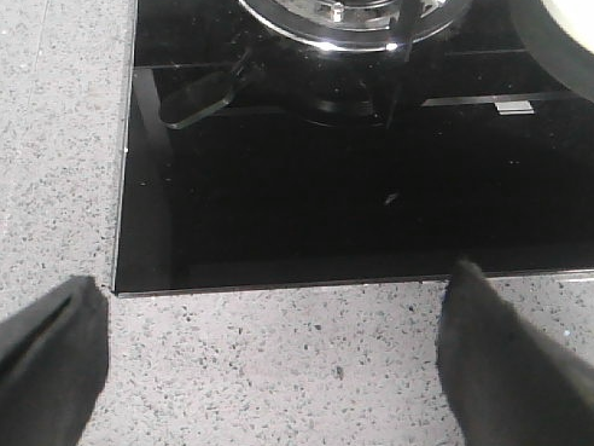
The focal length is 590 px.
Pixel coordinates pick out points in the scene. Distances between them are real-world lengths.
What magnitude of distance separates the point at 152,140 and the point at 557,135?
236mm

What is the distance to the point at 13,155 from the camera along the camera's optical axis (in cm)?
33.7

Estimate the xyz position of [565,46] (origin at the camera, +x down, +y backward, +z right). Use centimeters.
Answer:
(-11.4, -38.2, 17.4)

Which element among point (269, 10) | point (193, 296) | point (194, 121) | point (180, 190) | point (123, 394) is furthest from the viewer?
point (269, 10)

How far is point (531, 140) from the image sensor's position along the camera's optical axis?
347 mm

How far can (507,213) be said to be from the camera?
324 mm

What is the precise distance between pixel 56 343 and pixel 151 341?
0.681 ft

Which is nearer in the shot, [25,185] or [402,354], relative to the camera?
[402,354]

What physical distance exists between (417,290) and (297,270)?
6.2 cm

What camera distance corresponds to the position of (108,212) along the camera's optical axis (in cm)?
32.2

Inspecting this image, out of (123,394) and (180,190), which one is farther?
(180,190)

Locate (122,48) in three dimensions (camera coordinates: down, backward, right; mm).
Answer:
(-112, -377, -113)

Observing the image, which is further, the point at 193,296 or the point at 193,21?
the point at 193,21

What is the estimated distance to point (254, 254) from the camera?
0.310m

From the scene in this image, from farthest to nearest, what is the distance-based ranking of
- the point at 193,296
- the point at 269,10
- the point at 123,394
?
the point at 269,10, the point at 193,296, the point at 123,394

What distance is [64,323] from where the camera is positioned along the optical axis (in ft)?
0.301

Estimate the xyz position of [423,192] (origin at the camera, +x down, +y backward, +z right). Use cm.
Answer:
(-1.7, -32.9, 7.0)

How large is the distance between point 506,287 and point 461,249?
0.029 meters

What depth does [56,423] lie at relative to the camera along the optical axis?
0.301 ft

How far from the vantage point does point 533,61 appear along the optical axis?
0.376 m

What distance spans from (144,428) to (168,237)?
9.4cm

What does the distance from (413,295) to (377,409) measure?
0.060m

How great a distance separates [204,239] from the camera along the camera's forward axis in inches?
12.32
